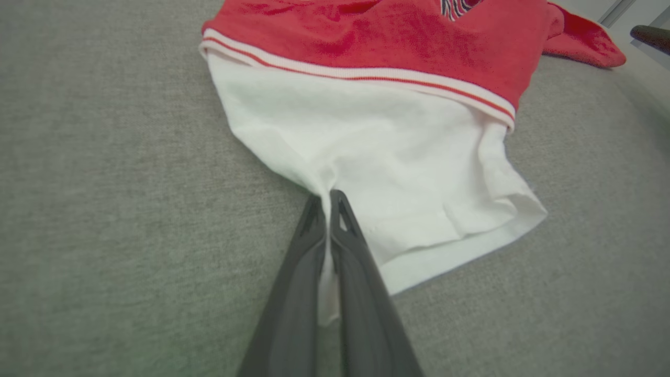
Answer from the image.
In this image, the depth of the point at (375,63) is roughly 13.3 centimetres.
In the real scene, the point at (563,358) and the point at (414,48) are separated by 15.7 centimetres, point to point.
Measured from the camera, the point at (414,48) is 13.9 centimetres away.
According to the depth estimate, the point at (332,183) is 10.9 centimetres from the camera.
